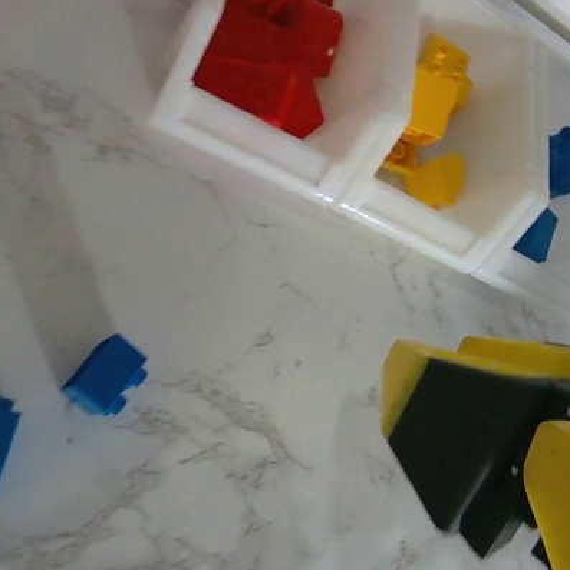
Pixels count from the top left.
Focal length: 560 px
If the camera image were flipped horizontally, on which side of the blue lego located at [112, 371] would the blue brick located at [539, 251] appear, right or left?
Left.
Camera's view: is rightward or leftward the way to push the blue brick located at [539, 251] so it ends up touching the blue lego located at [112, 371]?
Leftward.
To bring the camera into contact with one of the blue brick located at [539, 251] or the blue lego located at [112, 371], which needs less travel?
The blue lego.
